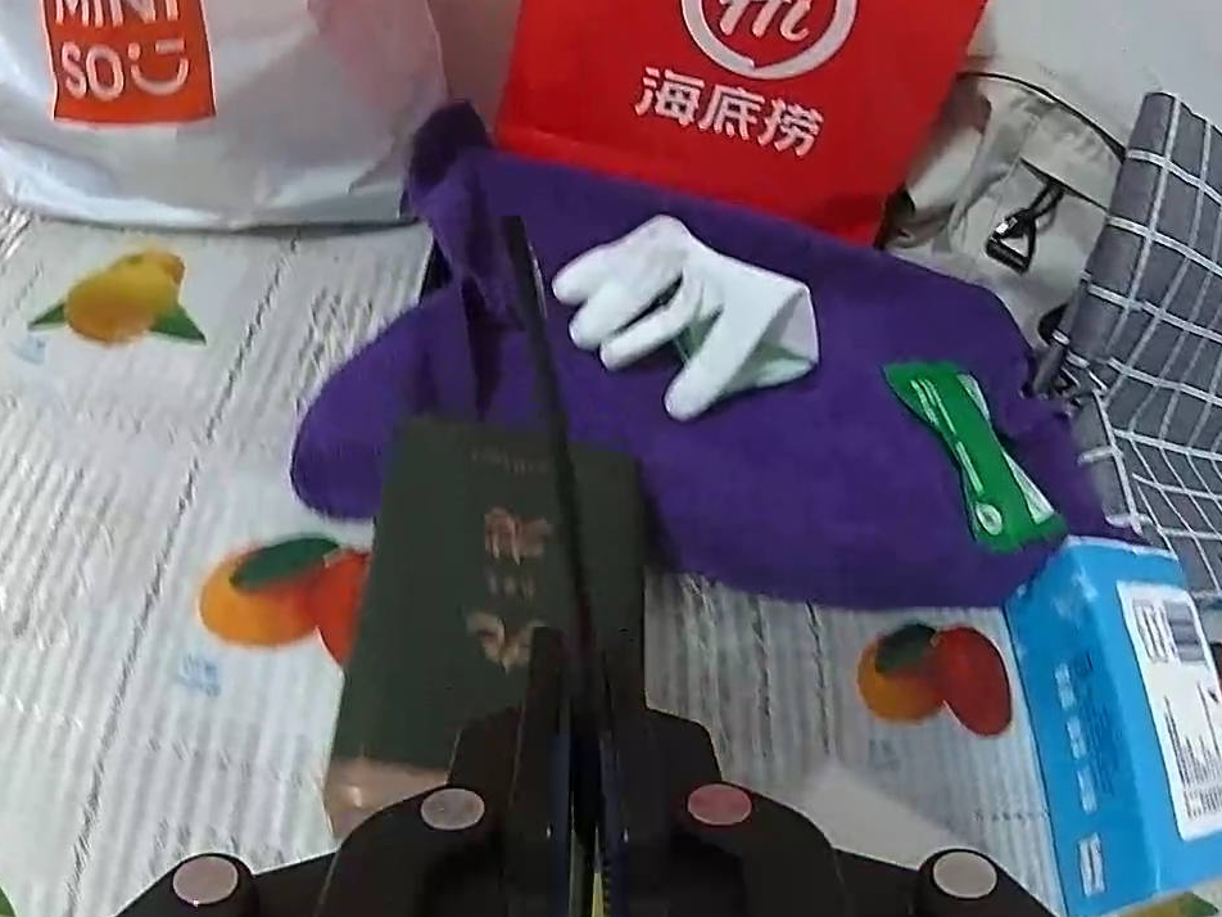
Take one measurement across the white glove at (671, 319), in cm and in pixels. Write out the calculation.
Actual span: about 9.0 cm
Opposite edges: (593, 350), (784, 275)
Apparent span = sqrt((784 - 593)^2 + (350 - 275)^2) = 205 px
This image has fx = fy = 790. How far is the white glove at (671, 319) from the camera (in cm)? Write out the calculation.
Depth = focal length * actual span / apparent span = 790 * 9.0 / 205 = 34.7 cm
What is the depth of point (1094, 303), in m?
0.376
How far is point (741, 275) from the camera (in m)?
0.330
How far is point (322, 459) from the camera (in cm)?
26.0
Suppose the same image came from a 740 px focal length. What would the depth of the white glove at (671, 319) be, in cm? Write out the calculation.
Depth = focal length * actual span / apparent span = 740 * 9.0 / 205 = 32.5 cm
